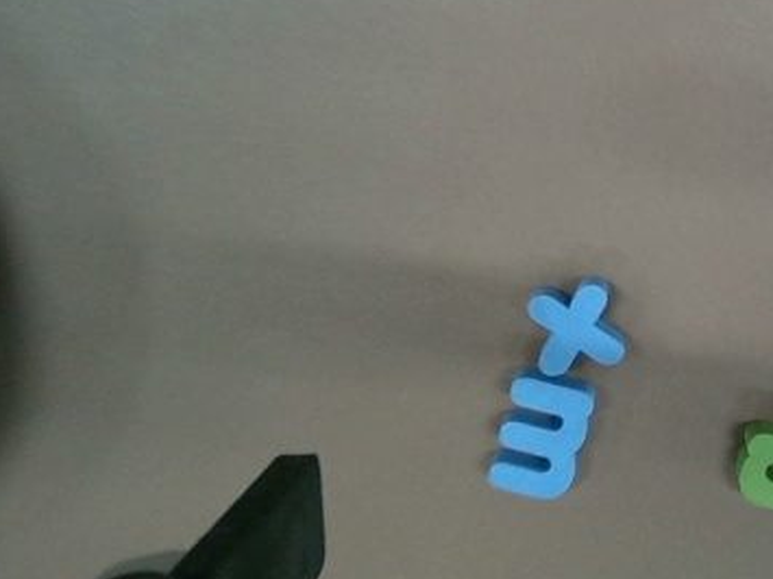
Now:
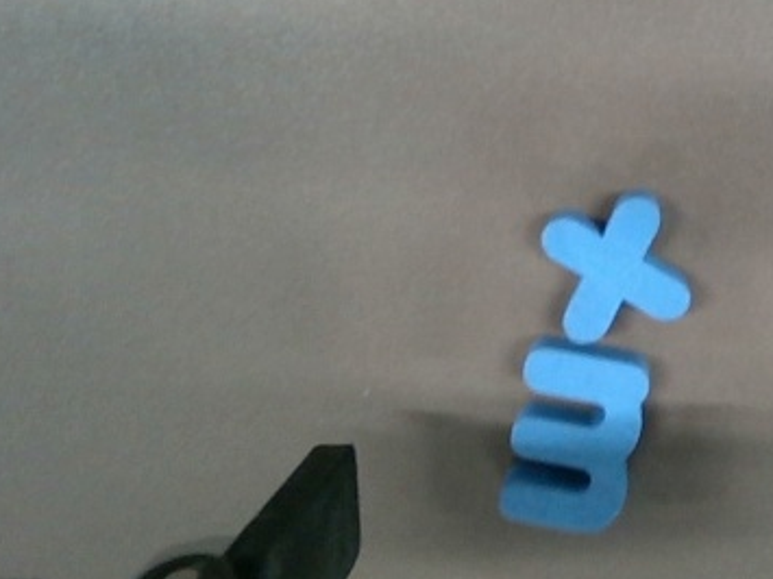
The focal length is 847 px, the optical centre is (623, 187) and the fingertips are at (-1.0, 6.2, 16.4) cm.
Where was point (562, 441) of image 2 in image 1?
[533, 438]
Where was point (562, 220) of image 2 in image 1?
[542, 296]
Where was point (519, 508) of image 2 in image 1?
[502, 480]
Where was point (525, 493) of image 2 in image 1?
[507, 470]
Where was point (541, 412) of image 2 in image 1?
[520, 418]
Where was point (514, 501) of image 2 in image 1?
[499, 475]
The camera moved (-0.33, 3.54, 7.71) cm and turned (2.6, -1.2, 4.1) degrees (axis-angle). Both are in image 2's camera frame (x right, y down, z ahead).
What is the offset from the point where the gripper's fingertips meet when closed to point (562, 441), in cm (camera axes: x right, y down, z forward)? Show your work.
Same point in image 1: (533, 438)
Lens distortion: small
Without the rotation = (533, 438) rotated by (-2.6, 1.2, -4.1) degrees = (569, 485)
Parallax in y = 485 - 441 = 44 px
Pixels from centre = 485 - 187 = 298 px
Depth = (focal length * move down - pixels from centre * move ahead) / parallax = (847 * 3.54 - 298 * 7.71) / 44 = (2998.38 - 2297.58) / 44 = 700.8 / 44 = 15.9 cm
Right of the camera = (x - centre x) * depth / focal length = (562 - 623) * 15.9 / 847 = -1.1 cm
Down from the camera = (y - centre y) * depth / focal length = (441 - 187) * 15.9 / 847 = 4.8 cm
From the fingertips = (right, down, depth) - fingertips = (-1.1, 4.8, 15.9) - (-1.0, 6.2, 16.4) = (-0.1, -1.4, -0.5) cm
If I closed now, would that point be between the fingertips? maybe
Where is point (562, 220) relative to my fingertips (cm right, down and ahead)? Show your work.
Same point in image 1: (542, 296)
Lens distortion: small
Without the rotation = (542, 296) rotated by (-2.6, 1.2, -4.1) degrees = (569, 340)
Parallax in y = 340 - 220 = 120 px
Pixels from centre = 340 - 187 = 153 px
Depth = (focal length * move down - pixels from centre * move ahead) / parallax = (847 * 3.54 - 153 * 7.71) / 120 = (2998.38 - 1179.63) / 120 = 1818.75 / 120 = 15.2 cm
Right of the camera = (x - centre x) * depth / focal length = (562 - 623) * 15.2 / 847 = -1.1 cm
Down from the camera = (y - centre y) * depth / focal length = (220 - 187) * 15.2 / 847 = 0.6 cm
From the fingertips = (right, down, depth) - fingertips = (-1.1, 0.6, 15.2) - (-1.0, 6.2, 16.4) = (-0.1, -5.6, -1.2) cm
If I closed now, would that point be between the fingertips? no
